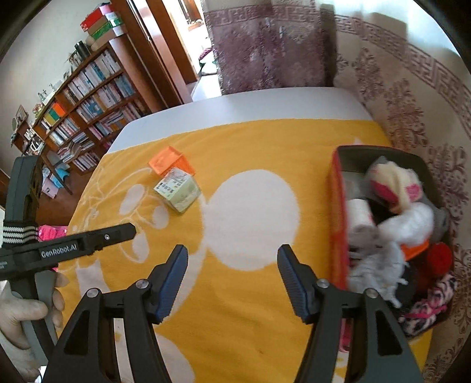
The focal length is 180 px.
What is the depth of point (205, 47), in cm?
233.3
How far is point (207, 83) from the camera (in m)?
2.116
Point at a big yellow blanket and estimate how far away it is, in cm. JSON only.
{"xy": [231, 327], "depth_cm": 17.5}
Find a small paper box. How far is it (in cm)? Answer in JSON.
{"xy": [169, 158], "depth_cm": 28.5}
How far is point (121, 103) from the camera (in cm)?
109.5
